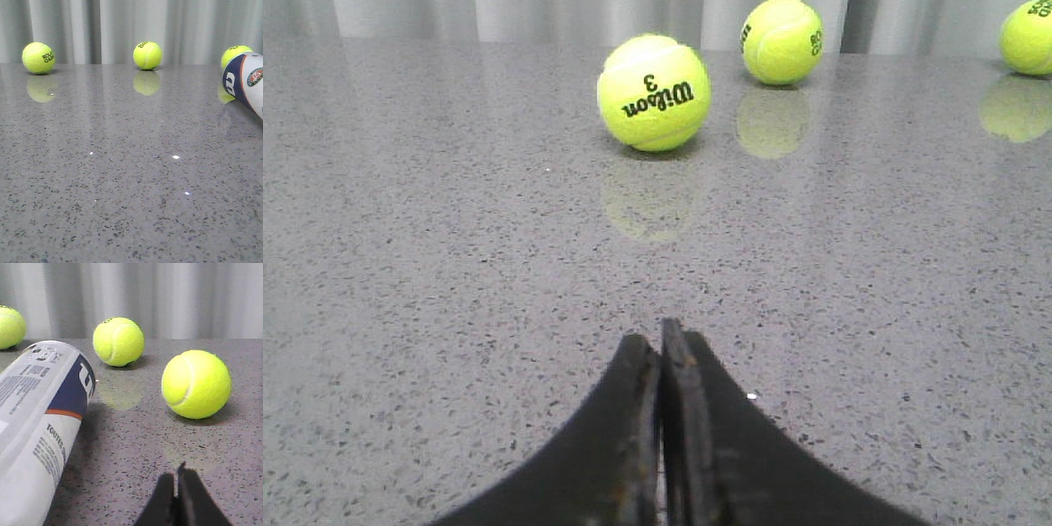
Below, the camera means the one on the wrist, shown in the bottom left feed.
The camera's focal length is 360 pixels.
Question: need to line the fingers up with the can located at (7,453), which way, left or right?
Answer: left

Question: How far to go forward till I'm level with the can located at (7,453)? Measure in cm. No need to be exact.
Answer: 6 centimeters

